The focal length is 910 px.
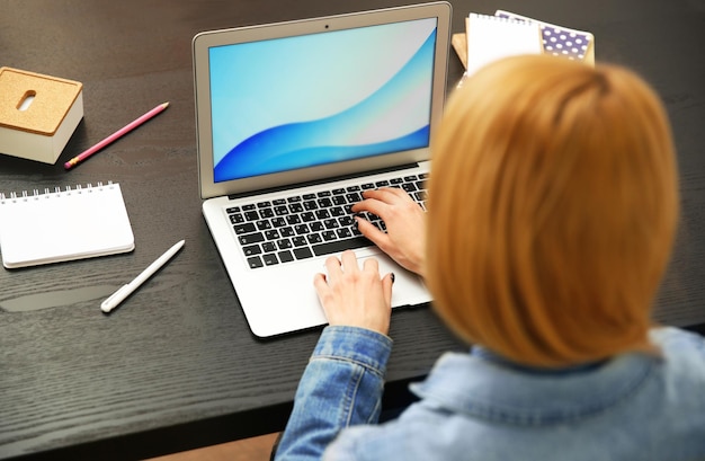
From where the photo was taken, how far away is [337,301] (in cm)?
106

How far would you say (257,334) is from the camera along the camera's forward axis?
3.39 feet

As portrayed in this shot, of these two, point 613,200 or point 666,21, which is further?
point 666,21

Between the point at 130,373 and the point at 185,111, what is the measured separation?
516mm

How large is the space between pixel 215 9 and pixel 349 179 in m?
0.53

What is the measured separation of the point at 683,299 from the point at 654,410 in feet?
1.38

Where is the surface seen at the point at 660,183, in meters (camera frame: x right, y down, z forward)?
(0.23, -0.03, 0.67)

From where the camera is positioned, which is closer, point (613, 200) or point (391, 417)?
point (613, 200)

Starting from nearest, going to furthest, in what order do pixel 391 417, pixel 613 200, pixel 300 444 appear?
pixel 613 200
pixel 300 444
pixel 391 417

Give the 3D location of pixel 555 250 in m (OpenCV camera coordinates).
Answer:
(0.15, 0.01, 0.67)

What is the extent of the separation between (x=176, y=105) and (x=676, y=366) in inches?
34.6

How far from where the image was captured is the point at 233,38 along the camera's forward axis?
1.11 meters

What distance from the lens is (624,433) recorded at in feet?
2.39

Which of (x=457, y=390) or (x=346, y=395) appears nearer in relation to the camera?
(x=457, y=390)

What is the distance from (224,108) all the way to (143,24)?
487 millimetres

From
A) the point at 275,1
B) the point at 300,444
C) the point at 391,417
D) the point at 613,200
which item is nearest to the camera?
the point at 613,200

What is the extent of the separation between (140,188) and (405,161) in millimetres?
370

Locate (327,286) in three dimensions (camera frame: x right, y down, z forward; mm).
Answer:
(-30, 66, 1075)

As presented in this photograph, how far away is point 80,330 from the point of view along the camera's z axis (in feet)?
3.37

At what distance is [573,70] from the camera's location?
0.68m

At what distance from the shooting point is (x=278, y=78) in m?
1.16

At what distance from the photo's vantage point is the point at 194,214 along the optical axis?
1.20 metres

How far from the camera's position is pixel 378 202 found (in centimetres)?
119
